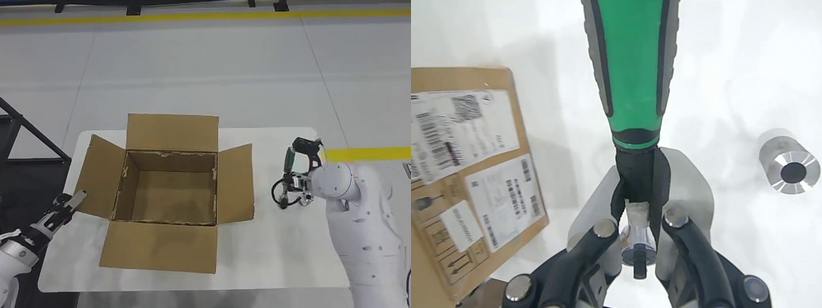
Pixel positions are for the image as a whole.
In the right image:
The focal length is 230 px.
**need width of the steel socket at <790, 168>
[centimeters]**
I'd estimate 3.8 cm.

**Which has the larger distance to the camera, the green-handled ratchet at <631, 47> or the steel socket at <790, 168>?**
The steel socket.

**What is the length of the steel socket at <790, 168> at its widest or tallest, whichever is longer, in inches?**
2.2 in.

